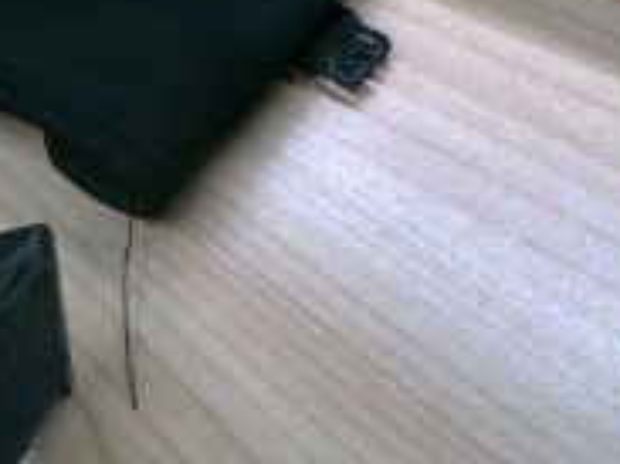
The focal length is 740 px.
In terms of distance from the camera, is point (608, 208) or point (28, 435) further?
point (608, 208)

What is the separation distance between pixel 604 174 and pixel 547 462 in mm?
43

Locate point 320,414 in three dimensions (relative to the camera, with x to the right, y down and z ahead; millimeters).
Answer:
(2, 23, 96)

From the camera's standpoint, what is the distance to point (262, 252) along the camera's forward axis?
0.105 metres

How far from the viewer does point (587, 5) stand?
12.0cm

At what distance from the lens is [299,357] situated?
3.91 inches

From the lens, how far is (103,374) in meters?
0.099

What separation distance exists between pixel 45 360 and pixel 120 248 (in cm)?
3.0

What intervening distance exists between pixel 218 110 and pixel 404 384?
0.046 metres

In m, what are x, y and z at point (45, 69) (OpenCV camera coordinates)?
(-0.037, -0.023, 0.104)

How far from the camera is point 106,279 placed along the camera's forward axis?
105 mm

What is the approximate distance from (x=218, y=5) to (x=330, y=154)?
2.8 cm

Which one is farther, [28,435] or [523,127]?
[523,127]

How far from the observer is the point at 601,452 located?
0.302 feet

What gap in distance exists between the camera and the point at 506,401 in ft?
0.312

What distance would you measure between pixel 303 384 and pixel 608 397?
1.56 inches

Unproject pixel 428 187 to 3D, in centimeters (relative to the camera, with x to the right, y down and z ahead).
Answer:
(1.8, -0.7, 10.8)

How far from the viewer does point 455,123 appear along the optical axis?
11.2cm

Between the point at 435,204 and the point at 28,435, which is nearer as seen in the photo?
the point at 28,435

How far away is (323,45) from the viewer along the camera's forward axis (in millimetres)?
116

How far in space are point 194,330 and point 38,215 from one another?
0.097ft
